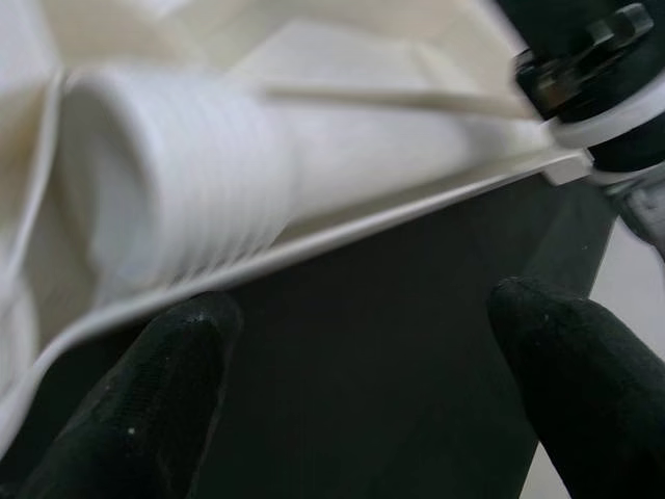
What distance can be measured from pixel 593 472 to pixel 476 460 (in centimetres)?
17.0

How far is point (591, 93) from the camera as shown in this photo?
0.166 meters

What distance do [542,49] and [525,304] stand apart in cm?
12.7

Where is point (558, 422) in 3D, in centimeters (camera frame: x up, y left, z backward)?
(-2.8, -3.8, -7.2)

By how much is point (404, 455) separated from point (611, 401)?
0.143 meters

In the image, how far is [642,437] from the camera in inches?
2.27

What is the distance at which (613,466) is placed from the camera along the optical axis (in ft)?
0.202

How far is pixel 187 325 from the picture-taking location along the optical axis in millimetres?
76

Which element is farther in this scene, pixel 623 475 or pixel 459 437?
pixel 459 437

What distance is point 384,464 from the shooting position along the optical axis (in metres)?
0.180

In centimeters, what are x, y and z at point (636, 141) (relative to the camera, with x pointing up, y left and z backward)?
(4.6, -12.1, -17.2)

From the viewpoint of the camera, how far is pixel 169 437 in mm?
65

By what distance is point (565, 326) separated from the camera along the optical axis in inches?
2.87

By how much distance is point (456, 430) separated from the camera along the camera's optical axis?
0.215 m

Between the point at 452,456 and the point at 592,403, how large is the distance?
0.161 metres

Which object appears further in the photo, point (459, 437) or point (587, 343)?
point (459, 437)

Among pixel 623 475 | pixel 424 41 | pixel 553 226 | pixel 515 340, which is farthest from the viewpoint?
pixel 553 226

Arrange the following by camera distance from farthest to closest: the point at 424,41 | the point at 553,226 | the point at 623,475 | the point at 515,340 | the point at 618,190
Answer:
the point at 553,226
the point at 424,41
the point at 618,190
the point at 515,340
the point at 623,475

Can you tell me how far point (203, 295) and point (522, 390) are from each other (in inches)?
2.60

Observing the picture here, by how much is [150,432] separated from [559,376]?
0.215 feet

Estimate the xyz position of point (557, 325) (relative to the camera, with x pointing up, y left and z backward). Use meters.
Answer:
(-0.012, -0.038, -0.074)

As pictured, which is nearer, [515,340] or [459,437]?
[515,340]

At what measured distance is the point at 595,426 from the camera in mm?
65
